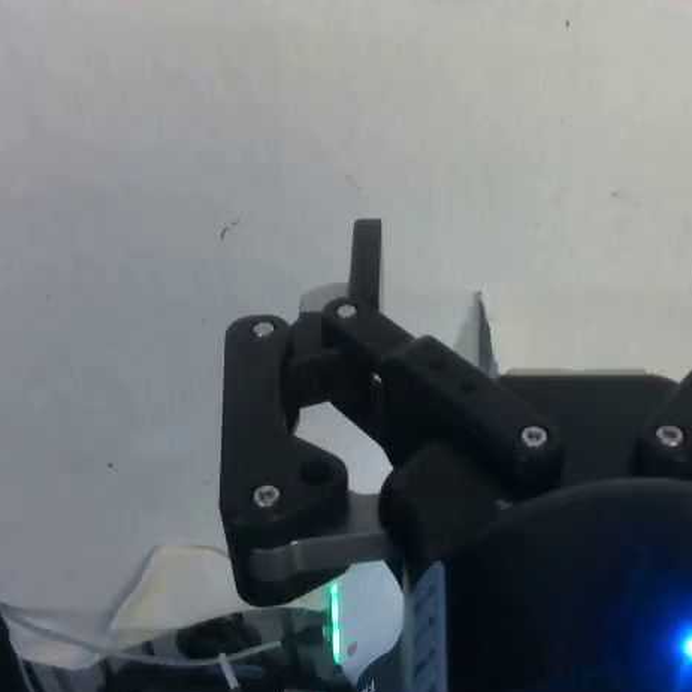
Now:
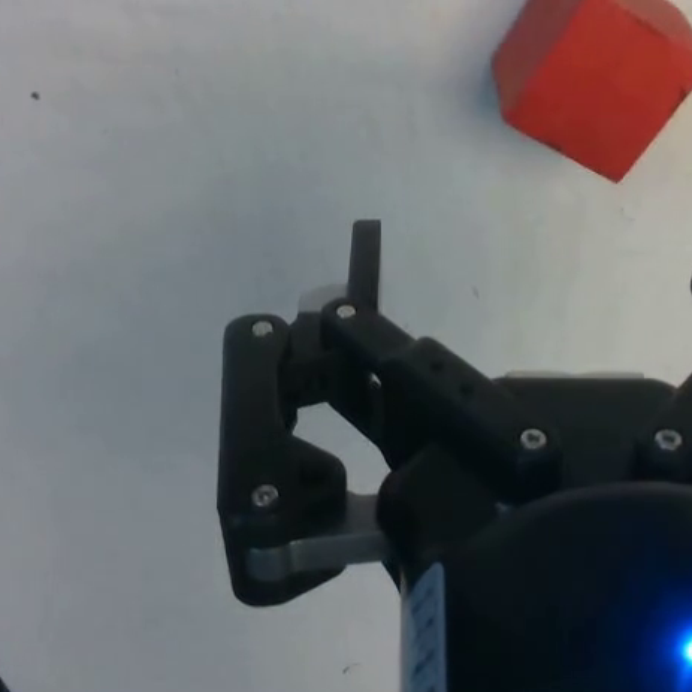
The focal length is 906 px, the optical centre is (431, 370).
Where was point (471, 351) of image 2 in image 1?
out of view
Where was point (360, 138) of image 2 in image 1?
out of view
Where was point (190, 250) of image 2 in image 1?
out of view
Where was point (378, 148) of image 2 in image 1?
out of view
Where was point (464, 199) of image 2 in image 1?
out of view
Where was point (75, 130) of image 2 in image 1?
out of view
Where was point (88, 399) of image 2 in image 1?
out of view
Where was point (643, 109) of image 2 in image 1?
out of view
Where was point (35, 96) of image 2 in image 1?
out of view
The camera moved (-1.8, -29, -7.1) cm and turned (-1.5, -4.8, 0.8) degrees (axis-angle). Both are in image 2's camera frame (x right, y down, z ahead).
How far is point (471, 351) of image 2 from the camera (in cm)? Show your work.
Same point in image 1: out of view, so can't triangulate
Depth ≈ 42.6 cm
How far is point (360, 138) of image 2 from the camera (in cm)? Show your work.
Same point in image 1: out of view, so can't triangulate
Depth ≈ 35.4 cm
